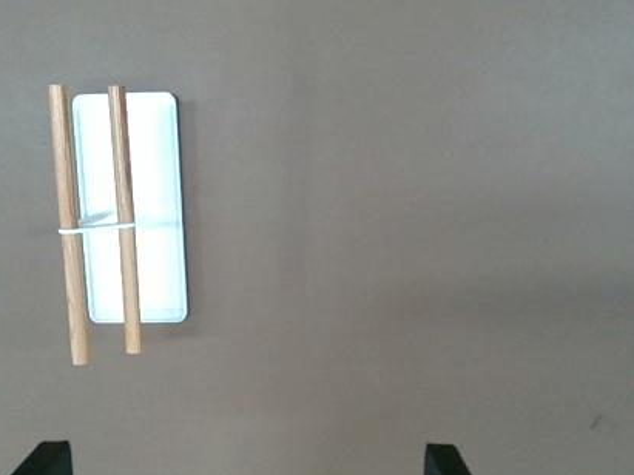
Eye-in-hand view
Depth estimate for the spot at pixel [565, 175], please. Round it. 63cm.
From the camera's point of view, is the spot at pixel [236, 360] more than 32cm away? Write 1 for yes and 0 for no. 1
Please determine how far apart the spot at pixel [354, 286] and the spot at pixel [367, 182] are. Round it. 11cm.
